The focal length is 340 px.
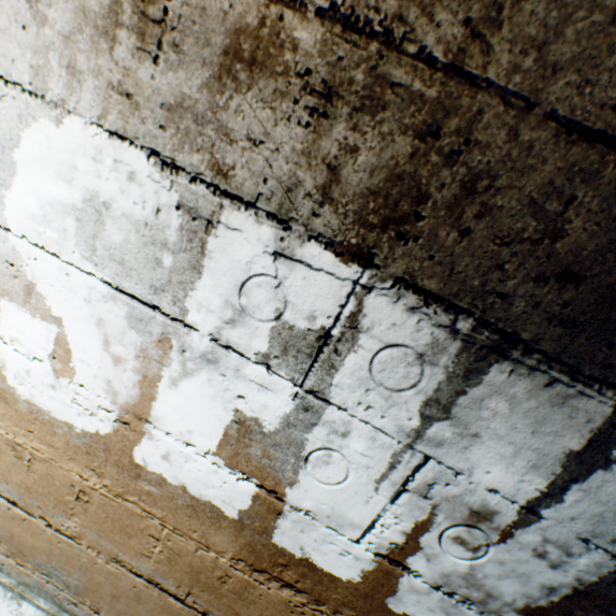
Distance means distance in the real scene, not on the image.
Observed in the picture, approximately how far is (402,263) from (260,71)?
0.44m

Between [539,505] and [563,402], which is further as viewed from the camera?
[539,505]

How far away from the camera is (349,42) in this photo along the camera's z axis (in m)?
0.56

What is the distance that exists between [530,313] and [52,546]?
5.53ft

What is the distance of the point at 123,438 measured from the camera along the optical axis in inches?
38.8

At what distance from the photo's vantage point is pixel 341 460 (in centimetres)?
86

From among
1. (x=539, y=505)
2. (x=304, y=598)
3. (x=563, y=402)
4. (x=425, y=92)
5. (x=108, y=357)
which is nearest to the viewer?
(x=425, y=92)

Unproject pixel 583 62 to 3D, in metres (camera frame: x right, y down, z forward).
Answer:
(0.40, -0.36, 0.51)

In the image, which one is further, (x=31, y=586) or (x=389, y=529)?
(x=31, y=586)

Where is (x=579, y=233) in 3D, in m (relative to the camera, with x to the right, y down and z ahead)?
(0.46, -0.13, 0.60)

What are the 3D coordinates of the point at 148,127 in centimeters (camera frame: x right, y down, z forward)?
(-33, -37, 68)

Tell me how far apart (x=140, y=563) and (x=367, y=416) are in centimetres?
99

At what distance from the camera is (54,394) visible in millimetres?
983

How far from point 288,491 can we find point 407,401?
16.5 inches

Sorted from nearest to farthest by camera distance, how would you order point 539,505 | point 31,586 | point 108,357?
point 539,505 → point 108,357 → point 31,586

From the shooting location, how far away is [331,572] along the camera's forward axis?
99 centimetres

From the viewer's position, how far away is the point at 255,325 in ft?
2.57

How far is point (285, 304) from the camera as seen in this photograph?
0.75 meters

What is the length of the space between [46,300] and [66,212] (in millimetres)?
255

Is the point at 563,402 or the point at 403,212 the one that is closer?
the point at 403,212

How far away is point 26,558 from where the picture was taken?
1.29 meters

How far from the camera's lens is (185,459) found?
0.96 metres

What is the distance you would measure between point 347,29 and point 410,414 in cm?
75
